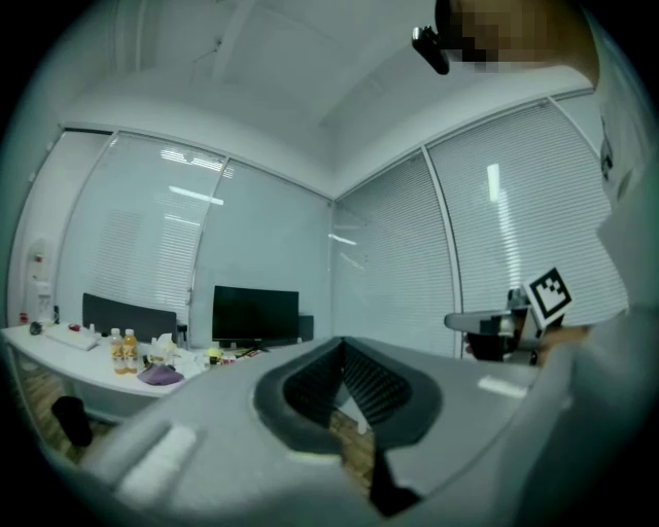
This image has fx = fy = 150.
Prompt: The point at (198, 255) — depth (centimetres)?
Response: Approximately 98.3 cm

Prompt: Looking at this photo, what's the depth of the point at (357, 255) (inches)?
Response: Approximately 56.9 in

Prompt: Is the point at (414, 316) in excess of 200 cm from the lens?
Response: Nope

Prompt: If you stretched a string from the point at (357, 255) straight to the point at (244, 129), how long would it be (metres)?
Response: Approximately 1.888 m

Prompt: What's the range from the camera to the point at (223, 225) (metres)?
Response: Approximately 1.142 m

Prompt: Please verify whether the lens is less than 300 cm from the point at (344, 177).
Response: Yep

